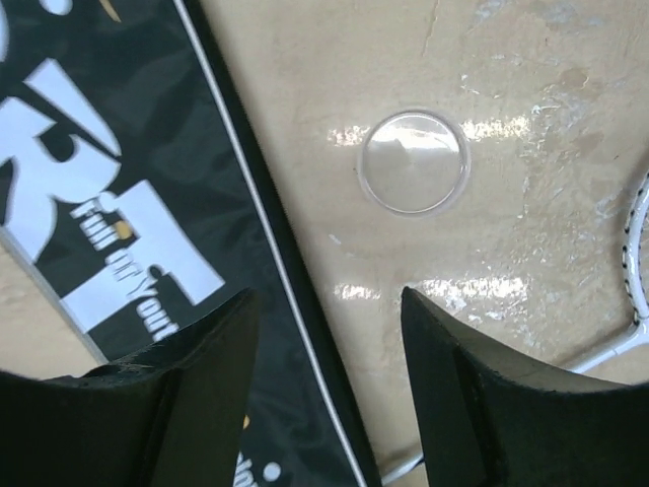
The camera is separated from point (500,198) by twenty-four centimetres.
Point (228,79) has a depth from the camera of twenty-three centimetres.
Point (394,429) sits twenty-eight centimetres from the camera.
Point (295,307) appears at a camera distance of twenty-four centimetres.
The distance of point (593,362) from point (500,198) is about twelve centimetres.
